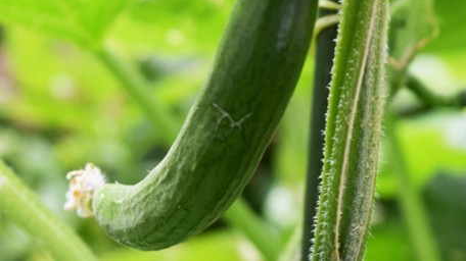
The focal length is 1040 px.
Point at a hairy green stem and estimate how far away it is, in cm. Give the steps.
Position in the image: (169, 136)
Endpoints: (103, 48), (277, 256)
Size in pixels = √((277 - 103)² + (256 - 48)²) = 271 px
Physical size ≈ 11.4 cm
Distance = focal length · physical size / size in pixels = 1040 · 11.4 / 271 = 43.7 cm
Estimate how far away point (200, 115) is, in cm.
26.3
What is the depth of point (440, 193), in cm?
52.9
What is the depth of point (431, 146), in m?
0.636
